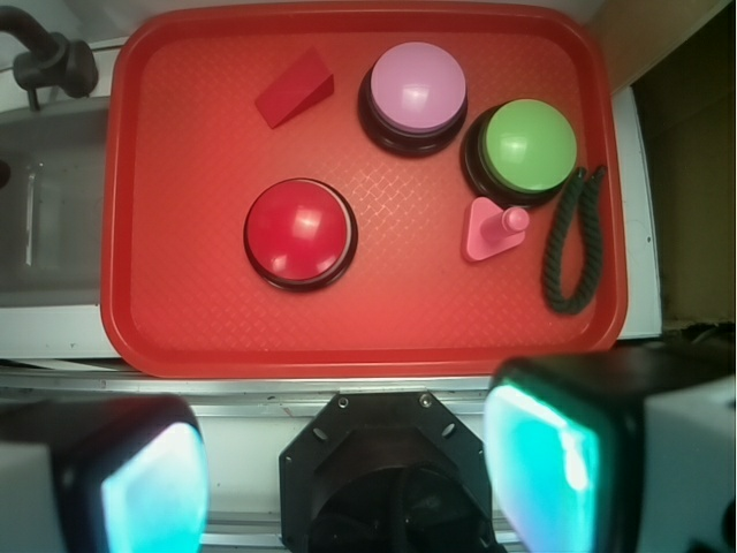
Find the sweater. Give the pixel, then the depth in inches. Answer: This photo doesn't show any sweater.
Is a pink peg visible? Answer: yes
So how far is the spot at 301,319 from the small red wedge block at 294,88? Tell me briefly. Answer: It comes to 7.1 in.
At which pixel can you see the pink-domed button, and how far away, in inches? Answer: 417,90, 10.7 in
